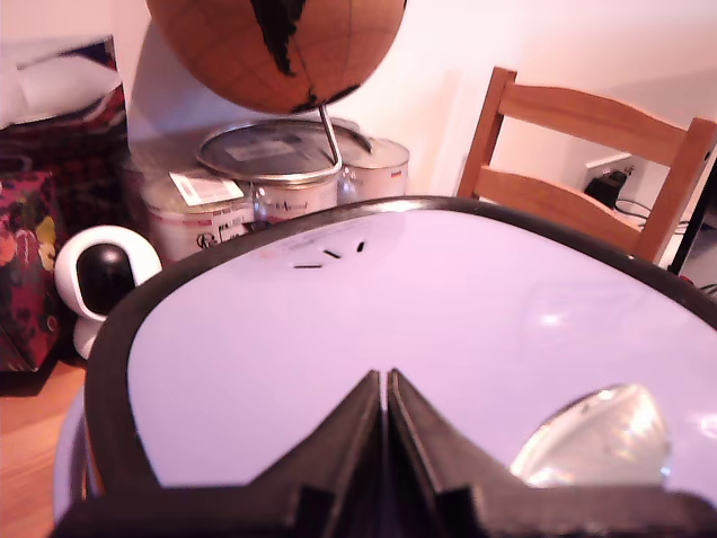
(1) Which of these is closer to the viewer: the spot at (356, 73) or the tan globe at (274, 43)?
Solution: The tan globe at (274, 43) is in front.
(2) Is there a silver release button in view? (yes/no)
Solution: no
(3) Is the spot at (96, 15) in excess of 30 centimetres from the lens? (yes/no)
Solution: yes
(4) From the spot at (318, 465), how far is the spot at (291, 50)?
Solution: 42.8 centimetres or so.
